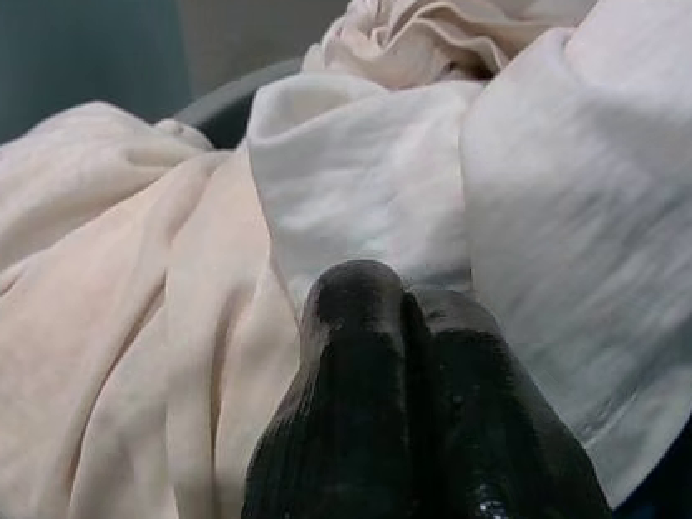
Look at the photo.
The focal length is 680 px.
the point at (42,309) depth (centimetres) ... 16.0
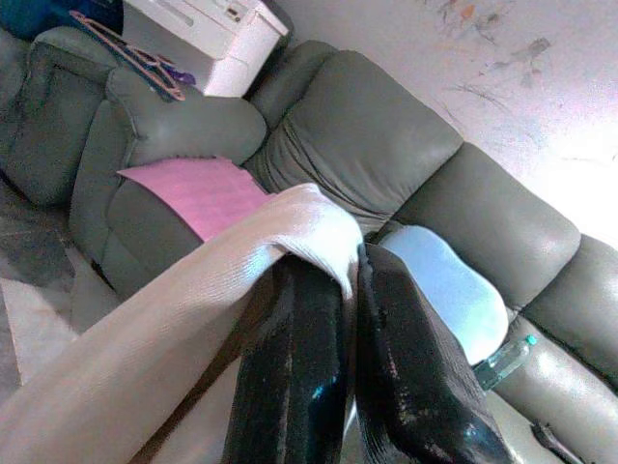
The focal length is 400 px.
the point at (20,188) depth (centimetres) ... 102.8
